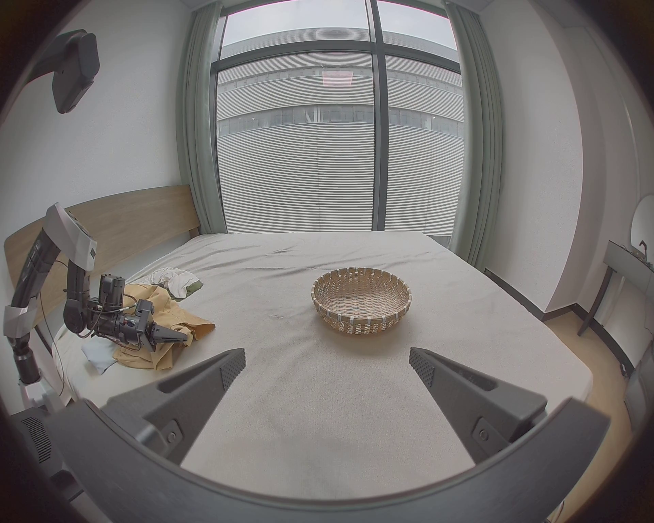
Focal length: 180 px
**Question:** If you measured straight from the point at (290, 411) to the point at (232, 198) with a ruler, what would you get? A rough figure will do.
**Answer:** Roughly 1646 mm.

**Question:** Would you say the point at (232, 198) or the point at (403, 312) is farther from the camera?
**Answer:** The point at (232, 198) is more distant.

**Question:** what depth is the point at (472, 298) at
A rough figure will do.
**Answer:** It's about 514 mm away.

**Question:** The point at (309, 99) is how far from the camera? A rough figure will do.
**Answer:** The depth is 1114 mm.

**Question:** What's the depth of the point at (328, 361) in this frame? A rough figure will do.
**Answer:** It's roughly 354 mm from the lens.

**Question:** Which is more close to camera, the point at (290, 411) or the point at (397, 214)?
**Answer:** The point at (290, 411), it seems.

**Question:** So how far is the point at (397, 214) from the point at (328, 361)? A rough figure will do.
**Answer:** approx 1308 mm

